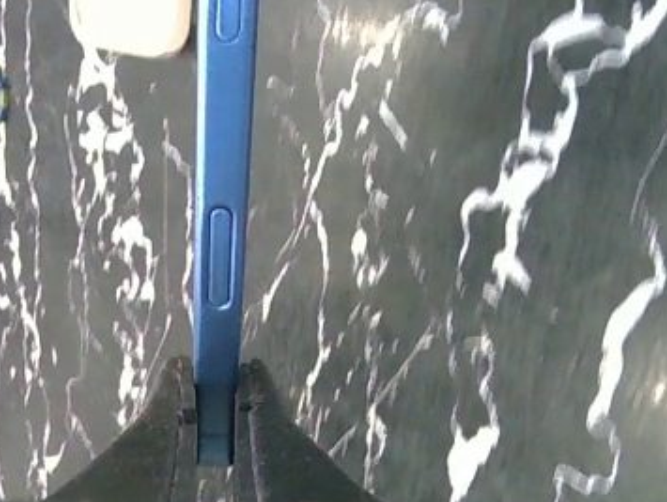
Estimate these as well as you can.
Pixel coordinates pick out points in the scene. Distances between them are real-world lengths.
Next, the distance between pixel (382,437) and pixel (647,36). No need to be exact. 16 centimeters
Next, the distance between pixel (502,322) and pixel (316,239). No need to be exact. 8 centimeters
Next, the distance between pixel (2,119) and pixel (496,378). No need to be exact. 32 centimeters
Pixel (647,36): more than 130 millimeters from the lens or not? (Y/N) Y
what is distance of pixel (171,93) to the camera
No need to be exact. 32 centimeters
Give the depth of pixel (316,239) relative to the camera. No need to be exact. 29 centimeters
